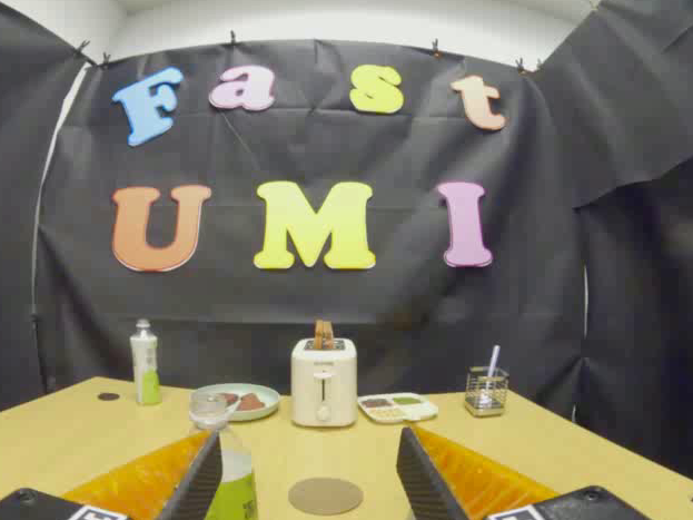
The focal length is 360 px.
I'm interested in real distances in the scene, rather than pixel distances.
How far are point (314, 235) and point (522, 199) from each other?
26.71 inches

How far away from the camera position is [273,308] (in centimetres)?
90.0

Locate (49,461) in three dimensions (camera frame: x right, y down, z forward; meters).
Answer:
(-0.388, 0.294, 0.266)

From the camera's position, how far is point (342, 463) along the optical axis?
1.381ft

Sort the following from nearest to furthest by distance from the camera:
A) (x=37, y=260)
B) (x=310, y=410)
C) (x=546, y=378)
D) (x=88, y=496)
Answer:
1. (x=88, y=496)
2. (x=310, y=410)
3. (x=37, y=260)
4. (x=546, y=378)

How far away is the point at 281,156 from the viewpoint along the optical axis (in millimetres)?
992

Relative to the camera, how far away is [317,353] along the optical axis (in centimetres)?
59.4

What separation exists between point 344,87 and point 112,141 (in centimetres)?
76.4

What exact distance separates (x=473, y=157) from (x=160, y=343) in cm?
111.5

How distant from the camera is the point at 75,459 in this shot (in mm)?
297

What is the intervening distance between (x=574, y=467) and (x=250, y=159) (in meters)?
1.10

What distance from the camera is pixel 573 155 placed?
1021mm

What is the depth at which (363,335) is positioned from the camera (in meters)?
0.92

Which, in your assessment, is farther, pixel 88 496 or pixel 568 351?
pixel 568 351

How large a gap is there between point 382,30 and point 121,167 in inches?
43.76

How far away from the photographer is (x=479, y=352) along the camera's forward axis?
3.120ft

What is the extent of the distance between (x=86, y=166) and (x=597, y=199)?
1.61 m

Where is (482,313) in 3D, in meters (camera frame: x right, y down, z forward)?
(0.394, 0.168, 0.974)

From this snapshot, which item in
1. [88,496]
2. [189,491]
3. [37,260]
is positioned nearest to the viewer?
[88,496]

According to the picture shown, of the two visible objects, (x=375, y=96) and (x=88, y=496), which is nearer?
(x=88, y=496)

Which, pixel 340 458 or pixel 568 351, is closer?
pixel 340 458

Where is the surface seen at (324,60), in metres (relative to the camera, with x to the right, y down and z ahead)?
(-0.057, -0.803, 1.064)

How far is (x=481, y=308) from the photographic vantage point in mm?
976
